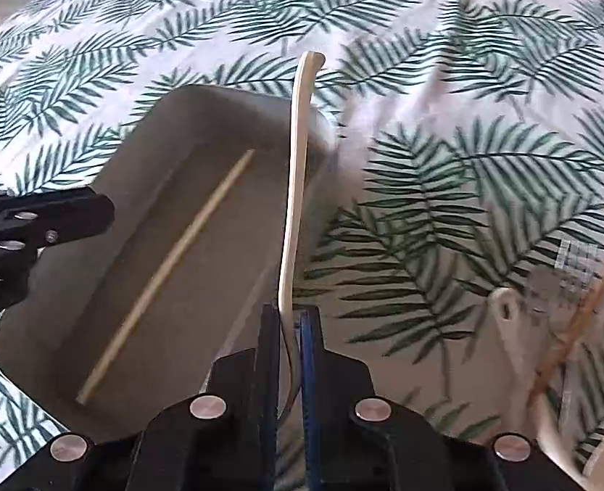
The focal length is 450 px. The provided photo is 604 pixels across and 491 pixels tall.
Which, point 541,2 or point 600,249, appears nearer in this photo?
point 600,249

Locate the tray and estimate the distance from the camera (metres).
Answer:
(176,267), 0.260 metres

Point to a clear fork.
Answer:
[572,273]

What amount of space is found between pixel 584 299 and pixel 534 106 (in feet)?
0.535

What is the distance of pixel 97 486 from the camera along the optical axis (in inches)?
2.60

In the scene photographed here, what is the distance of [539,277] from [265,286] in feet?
0.525

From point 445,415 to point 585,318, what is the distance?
0.333 ft

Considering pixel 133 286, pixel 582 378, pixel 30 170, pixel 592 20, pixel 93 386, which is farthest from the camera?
pixel 592 20

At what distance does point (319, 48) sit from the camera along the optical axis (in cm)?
36.0

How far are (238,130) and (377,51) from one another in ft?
0.503

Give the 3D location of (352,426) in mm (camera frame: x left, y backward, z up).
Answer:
(-10, -80, -35)

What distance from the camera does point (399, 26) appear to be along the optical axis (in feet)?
1.215

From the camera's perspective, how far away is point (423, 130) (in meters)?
0.300

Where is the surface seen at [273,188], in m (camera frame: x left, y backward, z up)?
(0.018, -0.280, 0.036)

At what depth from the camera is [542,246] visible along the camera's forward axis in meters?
0.245

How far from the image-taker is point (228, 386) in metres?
0.091

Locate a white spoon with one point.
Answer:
(295,185)

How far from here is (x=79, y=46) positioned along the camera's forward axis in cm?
42.0

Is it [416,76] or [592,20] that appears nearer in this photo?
[416,76]

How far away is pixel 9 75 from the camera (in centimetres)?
41.0
